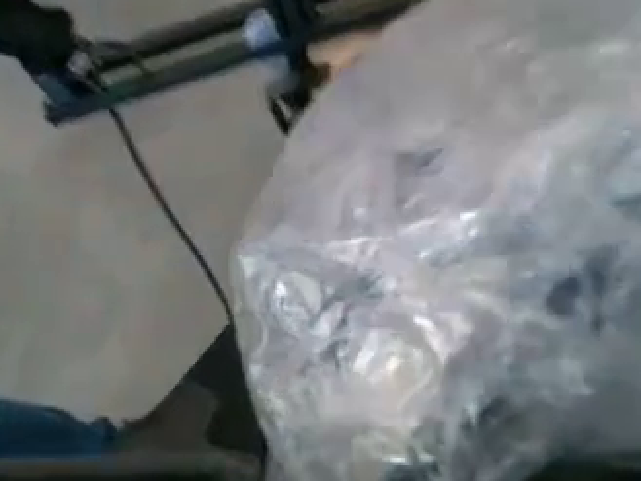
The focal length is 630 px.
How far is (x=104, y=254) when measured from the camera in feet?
5.177

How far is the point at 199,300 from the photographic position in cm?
141.6

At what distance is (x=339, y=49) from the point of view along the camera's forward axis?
22.45 inches

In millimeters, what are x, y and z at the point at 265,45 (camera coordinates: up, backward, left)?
(179, -573, 51)

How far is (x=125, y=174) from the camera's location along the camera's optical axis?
1.723 m

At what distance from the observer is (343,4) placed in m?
0.575

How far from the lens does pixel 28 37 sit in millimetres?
541

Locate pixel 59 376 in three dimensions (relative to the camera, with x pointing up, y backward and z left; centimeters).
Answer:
(-31.2, -140.1, 59.8)

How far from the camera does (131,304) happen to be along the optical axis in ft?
4.809

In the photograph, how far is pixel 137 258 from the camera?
1.540 meters

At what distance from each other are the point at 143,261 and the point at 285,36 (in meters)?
1.078

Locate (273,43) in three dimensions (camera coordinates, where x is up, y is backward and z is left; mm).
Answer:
(180, -571, 44)

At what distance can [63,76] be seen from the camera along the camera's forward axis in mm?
579

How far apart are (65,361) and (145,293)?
240 millimetres
